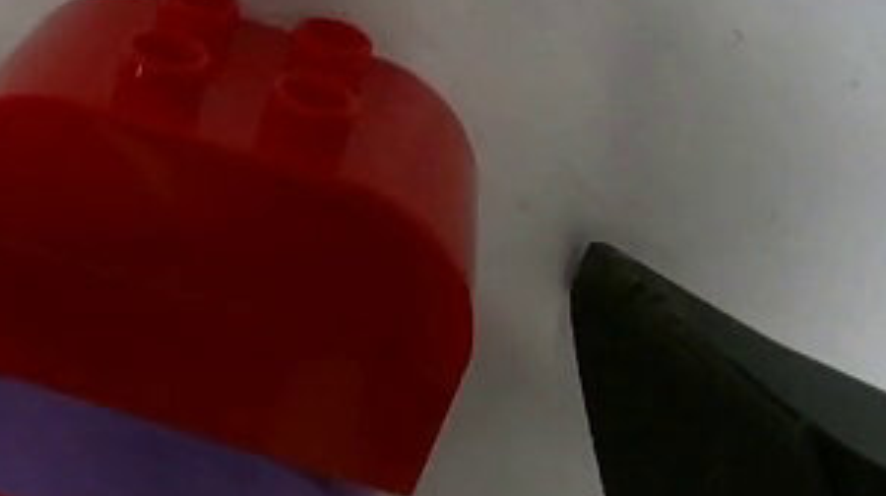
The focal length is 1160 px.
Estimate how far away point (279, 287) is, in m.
0.120
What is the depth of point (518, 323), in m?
0.156
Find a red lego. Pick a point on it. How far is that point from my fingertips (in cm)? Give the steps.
Where the fingertips would meet: at (226, 270), depth ≈ 14.9 cm
Red lego: at (193, 219), depth ≈ 11.8 cm
Forward = object depth − fingertip depth = 11.8 − 14.9 = -3.1 cm
Right of the fingertips ≈ -0.2 cm
Down from the fingertips ≈ -0.9 cm
Distance = √(forward² + right² + down²) = √((-3.1)² + (-0.2)² + (-0.9)²) = 3.2 cm
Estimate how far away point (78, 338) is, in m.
0.128
